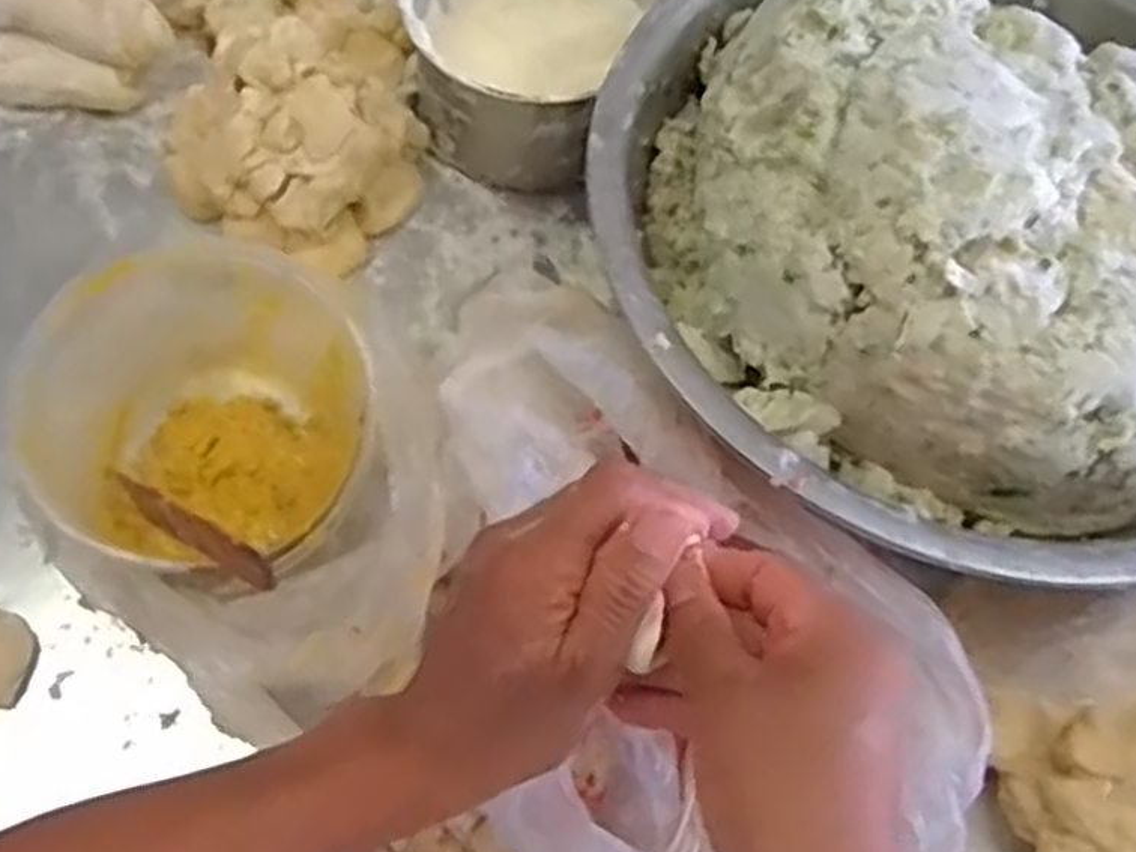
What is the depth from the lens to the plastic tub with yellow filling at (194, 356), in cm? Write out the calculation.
Edge pixels: (8, 409), (372, 409)
True span across the view: about 18.2 cm
Apparent span = 372 - 8 = 364 px
Focal length: about 1080 px
Distance = focal length * true span / apparent span = 1080 * 18.2 / 364 = 54.0 cm
